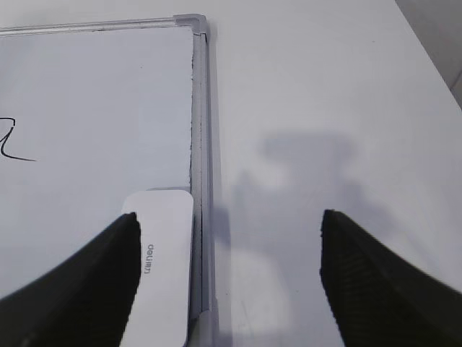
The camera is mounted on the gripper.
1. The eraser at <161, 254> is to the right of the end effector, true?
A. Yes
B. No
B. No
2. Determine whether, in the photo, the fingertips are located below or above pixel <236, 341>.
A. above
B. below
A. above
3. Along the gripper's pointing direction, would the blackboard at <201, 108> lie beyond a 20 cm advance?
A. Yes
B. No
A. Yes
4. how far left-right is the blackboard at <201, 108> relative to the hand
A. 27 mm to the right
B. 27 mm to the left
B. 27 mm to the left
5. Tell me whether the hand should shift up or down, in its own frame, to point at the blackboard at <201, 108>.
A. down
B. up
A. down
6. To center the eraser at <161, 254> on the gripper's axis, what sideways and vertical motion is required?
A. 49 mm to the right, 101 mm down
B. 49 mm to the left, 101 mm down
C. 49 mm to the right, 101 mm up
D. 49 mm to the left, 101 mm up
B. 49 mm to the left, 101 mm down
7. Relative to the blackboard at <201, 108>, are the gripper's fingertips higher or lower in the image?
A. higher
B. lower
B. lower
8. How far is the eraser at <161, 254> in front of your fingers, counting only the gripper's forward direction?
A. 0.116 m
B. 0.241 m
A. 0.116 m
